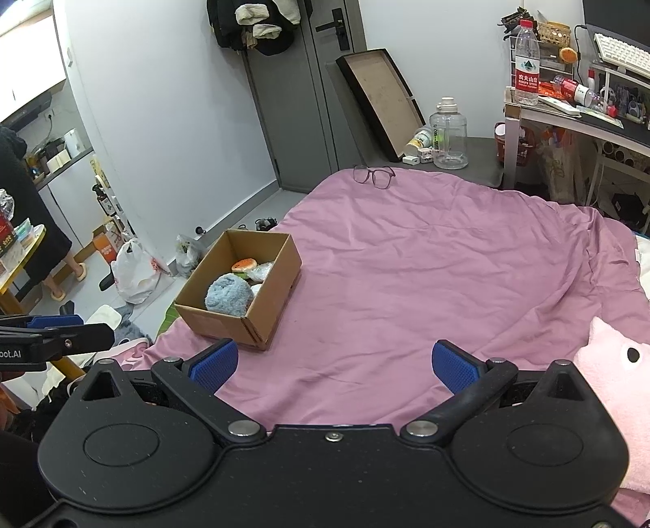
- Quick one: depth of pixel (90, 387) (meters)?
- about 0.062m
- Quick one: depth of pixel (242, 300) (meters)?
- about 0.467m
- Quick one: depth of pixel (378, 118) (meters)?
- about 0.909m
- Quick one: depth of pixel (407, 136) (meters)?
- about 1.038m
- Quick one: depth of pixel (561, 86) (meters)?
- about 0.577m
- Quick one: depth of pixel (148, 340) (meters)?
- about 1.118m
